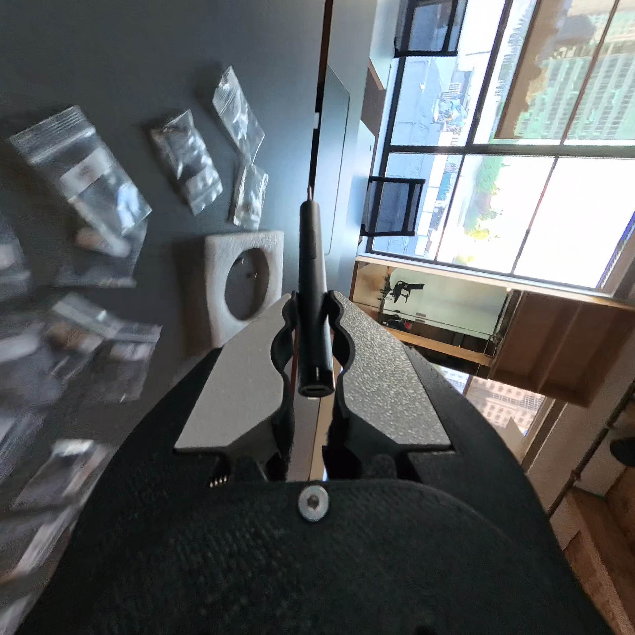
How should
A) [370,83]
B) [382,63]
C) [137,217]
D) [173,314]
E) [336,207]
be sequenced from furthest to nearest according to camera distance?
[370,83], [382,63], [336,207], [173,314], [137,217]

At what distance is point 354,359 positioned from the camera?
0.295ft

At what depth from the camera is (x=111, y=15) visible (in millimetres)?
149

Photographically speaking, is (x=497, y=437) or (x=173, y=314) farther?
(x=173, y=314)

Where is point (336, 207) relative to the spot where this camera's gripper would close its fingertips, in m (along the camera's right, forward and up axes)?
(0.036, 0.343, 0.192)

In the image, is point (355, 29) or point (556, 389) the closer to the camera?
point (355, 29)

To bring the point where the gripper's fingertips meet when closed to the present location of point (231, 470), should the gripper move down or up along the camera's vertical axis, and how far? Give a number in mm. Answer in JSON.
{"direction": "down", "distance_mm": 48}

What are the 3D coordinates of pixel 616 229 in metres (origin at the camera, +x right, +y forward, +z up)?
(2.765, 2.465, 0.813)

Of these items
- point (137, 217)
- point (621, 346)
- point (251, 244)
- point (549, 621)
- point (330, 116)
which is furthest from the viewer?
point (621, 346)

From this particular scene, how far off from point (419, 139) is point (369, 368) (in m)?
3.643

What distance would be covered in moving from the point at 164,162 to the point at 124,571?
0.232 meters

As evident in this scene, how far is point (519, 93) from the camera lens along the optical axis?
249.3 cm

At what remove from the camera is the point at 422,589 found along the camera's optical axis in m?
0.040

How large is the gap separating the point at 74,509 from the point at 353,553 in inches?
10.40

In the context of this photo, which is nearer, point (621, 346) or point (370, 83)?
point (370, 83)

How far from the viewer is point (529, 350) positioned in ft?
9.099

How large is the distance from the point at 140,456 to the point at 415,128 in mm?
3724

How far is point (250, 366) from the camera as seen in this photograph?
0.087 meters

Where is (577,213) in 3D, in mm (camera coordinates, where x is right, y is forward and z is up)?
(2496, 2557, 998)

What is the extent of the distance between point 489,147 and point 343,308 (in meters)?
3.546

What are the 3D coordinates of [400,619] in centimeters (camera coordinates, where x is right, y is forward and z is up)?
(1.2, 3.8, -4.3)

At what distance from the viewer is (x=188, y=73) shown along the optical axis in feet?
0.639

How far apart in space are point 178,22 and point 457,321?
326.6 centimetres

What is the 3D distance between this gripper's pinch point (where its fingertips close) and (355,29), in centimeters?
48.1

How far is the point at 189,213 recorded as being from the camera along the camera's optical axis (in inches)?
8.85

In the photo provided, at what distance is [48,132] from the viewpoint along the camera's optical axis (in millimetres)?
137

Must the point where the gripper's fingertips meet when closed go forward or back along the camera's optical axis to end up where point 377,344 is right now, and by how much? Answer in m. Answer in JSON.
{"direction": "back", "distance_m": 0.057}
